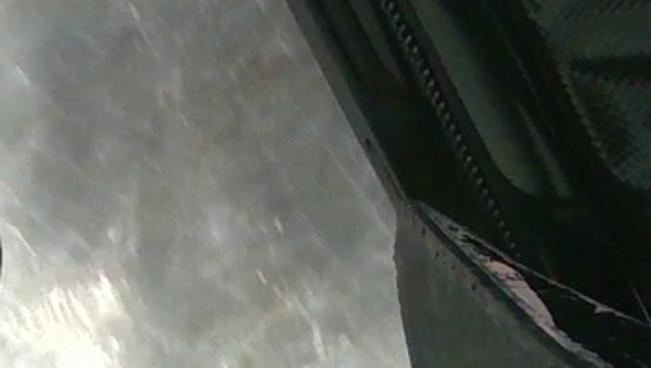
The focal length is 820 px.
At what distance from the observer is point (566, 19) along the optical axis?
0.540ft

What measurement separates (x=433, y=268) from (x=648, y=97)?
0.057m

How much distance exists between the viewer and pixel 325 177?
0.237 m

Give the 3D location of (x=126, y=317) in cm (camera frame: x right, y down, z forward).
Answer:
(-5.7, 3.8, 23.3)

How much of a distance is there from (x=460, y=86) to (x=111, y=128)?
97 millimetres

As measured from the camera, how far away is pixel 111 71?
0.732 ft

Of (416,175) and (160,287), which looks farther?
(160,287)

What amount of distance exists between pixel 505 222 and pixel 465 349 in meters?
0.086

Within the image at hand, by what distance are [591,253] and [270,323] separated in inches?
3.66

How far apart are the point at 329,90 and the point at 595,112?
84 mm

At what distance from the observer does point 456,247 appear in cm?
12.3

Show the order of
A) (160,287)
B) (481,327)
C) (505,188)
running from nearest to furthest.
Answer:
1. (481,327)
2. (505,188)
3. (160,287)

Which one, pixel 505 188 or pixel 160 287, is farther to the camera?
pixel 160 287

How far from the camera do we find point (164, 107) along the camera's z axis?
227 mm

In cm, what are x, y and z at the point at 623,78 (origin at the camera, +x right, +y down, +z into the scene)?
(5.4, -2.0, 15.9)

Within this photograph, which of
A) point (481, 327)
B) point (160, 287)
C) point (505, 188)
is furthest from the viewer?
point (160, 287)

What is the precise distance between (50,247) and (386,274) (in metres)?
0.097

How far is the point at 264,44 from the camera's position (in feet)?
0.753

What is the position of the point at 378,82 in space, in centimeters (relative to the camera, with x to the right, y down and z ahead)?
(1.2, -2.5, 20.3)

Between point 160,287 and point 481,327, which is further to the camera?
point 160,287

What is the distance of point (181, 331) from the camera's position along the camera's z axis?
0.236 m

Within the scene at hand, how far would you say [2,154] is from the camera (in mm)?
221

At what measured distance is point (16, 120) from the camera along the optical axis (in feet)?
0.723
